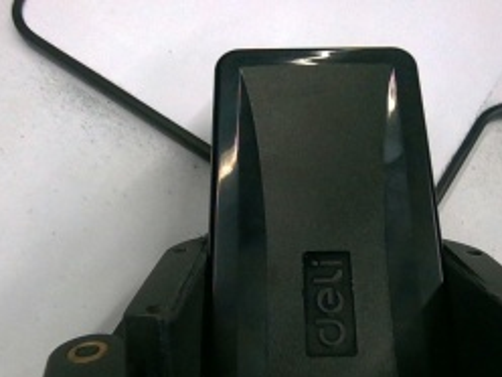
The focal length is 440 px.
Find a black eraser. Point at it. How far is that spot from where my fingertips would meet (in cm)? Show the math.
Where the fingertips would meet: at (321, 272), depth ~ 11.4 cm
Black eraser: at (324, 252), depth ~ 8.2 cm
Ahead = object depth - fingertip depth = 8.2 - 11.4 = -3.2 cm
Right of the fingertips ~ -0.2 cm
Down from the fingertips ~ -0.6 cm
Distance = sqrt(ahead**2 + right**2 + down**2) = sqrt((-3.2)**2 + (-0.2)**2 + (-0.6)**2) = 3.3 cm
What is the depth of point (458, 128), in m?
0.152
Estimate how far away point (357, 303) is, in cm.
7.9
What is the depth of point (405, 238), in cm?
8.3
